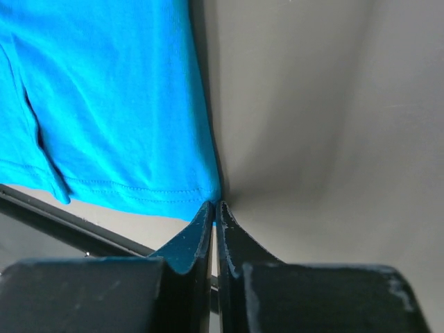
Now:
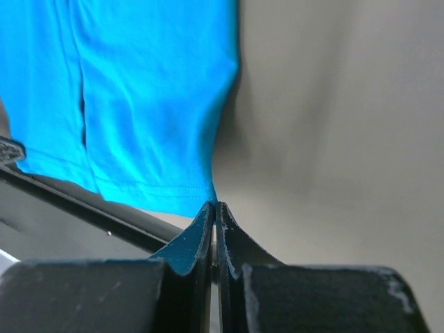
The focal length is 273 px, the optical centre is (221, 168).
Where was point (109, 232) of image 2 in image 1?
[87, 253]
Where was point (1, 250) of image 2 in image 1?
out of view
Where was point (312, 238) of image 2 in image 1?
hidden
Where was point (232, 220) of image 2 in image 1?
on the gripper
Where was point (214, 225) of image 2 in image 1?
on the gripper
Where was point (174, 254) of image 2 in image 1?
on the gripper
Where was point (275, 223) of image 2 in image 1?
hidden
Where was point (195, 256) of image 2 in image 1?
on the gripper
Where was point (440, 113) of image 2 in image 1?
out of view
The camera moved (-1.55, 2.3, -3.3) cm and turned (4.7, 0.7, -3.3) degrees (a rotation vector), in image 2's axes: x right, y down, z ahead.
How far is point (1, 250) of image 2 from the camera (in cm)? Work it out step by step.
Same point in image 1: out of view, so can't triangulate
Depth ≈ 36.7 cm
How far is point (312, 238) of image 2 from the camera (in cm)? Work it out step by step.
Same point in image 1: hidden, so can't triangulate
Depth ≈ 17.7 cm
